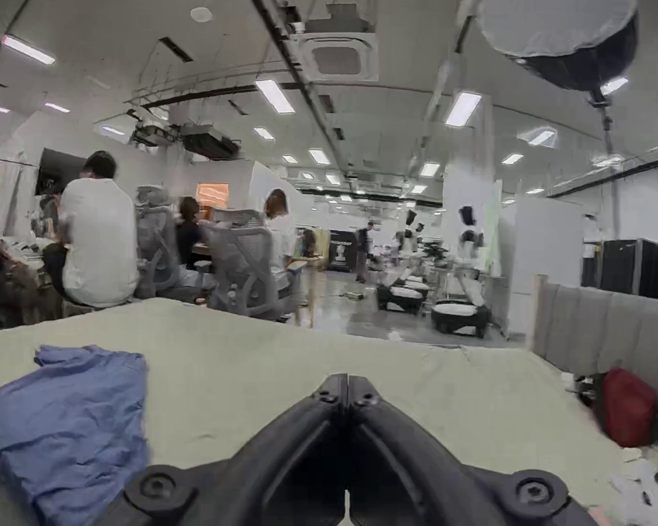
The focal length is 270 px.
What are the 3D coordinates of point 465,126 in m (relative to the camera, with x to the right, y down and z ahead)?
(3.239, -3.299, 5.427)

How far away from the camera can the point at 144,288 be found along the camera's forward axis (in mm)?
1674

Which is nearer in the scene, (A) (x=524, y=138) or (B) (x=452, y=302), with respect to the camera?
(B) (x=452, y=302)

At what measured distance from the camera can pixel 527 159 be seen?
18.990 ft

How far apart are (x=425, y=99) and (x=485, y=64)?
6.440ft

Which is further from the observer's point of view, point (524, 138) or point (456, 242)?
point (524, 138)

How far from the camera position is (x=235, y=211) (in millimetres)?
1456

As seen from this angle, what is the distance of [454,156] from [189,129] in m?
6.649

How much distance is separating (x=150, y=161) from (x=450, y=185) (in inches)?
319.66

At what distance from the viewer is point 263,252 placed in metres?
1.530

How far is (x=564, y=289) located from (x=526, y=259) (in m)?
2.278

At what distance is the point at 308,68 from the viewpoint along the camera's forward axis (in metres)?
3.093

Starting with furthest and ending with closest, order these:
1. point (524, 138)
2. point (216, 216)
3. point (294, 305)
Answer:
1. point (524, 138)
2. point (294, 305)
3. point (216, 216)

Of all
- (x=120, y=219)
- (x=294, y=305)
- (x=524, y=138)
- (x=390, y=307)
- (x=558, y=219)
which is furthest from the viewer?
(x=524, y=138)

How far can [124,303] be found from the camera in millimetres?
1187

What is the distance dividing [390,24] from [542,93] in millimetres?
3867

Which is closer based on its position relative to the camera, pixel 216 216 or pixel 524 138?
pixel 216 216

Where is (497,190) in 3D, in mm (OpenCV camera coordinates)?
(2397, -1036, 3299)

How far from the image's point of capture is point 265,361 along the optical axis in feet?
2.745

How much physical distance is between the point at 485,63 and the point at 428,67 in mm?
1249

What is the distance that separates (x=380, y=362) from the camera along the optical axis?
0.924 meters

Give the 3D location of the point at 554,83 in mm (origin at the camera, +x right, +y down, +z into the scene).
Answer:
(1017, -833, 762)

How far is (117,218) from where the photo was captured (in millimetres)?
1150
